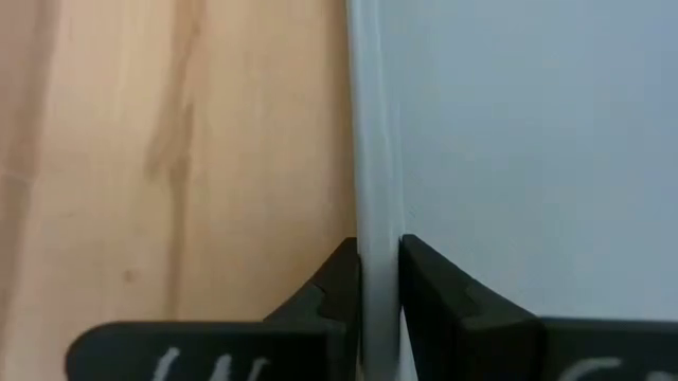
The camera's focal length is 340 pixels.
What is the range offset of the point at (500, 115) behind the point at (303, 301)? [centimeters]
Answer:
Approximately 5.5 centimetres
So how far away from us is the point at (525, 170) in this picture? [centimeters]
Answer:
Approximately 11.8 centimetres
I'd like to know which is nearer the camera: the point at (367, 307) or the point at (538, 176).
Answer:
The point at (367, 307)
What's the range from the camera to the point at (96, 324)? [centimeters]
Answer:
Approximately 10.9 centimetres
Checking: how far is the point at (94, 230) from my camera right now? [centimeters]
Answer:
Approximately 11.4 centimetres
